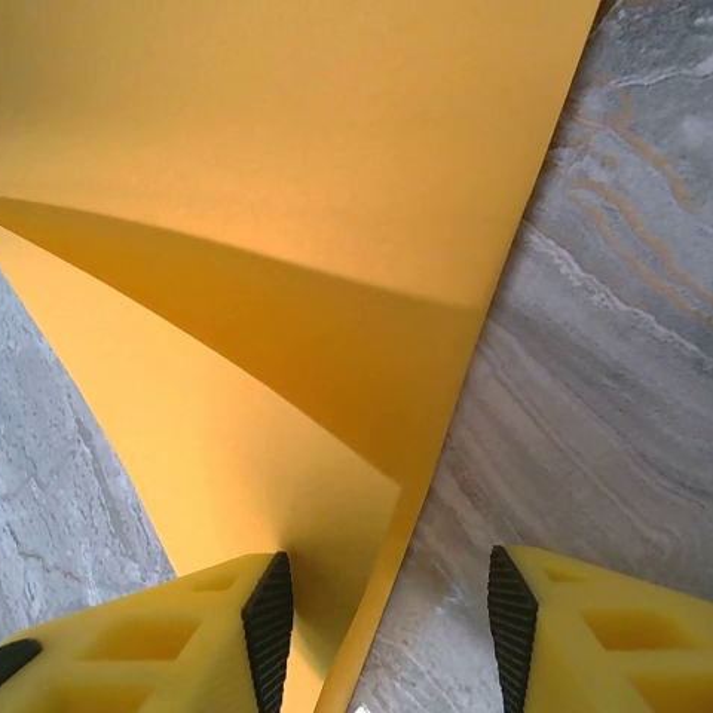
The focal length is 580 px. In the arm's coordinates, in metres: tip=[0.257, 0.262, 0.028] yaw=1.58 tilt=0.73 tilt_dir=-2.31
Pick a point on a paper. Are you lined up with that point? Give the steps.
Paper: pixel (248, 208)
Going straight down, the gripper lands at: (437, 551)
Error right in the image ≈ -0.041 m
Error up in the image ≈ 0.069 m
Image right, in the arm's axes = (cos(yaw), sin(yaw)) = (cos(1.58), sin(1.58)) = (-0.009, 1.000)
Image up, in the arm's axes = (-sin(yaw), cos(yaw)) = (-1.000, -0.009)
Move = error right × image right + error up × image up = -0.041 × (-0.009, 1.000) + 0.069 × (-1.000, -0.009) = (-0.069, -0.042) m
Goal = tip + move = (0.257, 0.262) + (-0.069, -0.042) = (0.188, 0.220) m
Length of the move = √((-0.069)² + (-0.042)²) = 0.081 m
Lined up (within 0.02 m)? 0.081 ≥ 0.02, so no
